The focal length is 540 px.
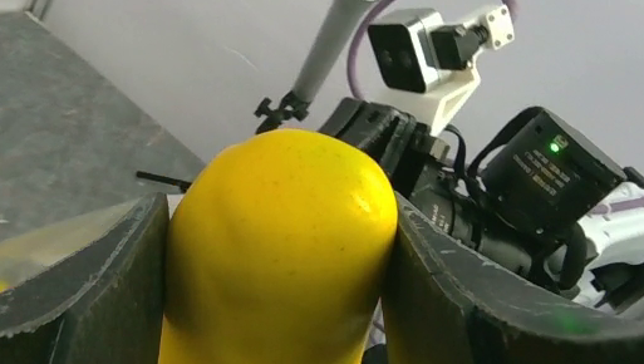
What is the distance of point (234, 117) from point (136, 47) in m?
0.21

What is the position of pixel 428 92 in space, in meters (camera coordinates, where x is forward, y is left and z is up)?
(0.293, -0.057, 0.048)

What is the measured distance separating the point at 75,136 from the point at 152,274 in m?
0.67

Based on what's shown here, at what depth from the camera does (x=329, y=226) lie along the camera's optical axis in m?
0.12

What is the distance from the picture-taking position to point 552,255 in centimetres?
35.4

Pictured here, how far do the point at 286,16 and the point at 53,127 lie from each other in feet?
1.20

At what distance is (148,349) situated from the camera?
0.11 m

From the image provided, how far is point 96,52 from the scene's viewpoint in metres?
0.89

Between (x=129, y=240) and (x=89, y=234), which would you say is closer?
(x=129, y=240)

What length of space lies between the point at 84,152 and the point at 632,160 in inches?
28.60

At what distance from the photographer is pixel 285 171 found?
0.12 meters

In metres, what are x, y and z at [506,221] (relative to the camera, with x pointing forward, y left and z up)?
(0.316, -0.103, -0.022)

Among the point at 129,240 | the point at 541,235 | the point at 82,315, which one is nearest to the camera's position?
the point at 82,315

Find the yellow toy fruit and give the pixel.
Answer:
[275, 299]

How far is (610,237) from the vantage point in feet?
1.46

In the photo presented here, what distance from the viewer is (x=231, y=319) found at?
0.12 meters

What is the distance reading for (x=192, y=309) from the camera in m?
0.13

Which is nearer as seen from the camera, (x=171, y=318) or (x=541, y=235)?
(x=171, y=318)
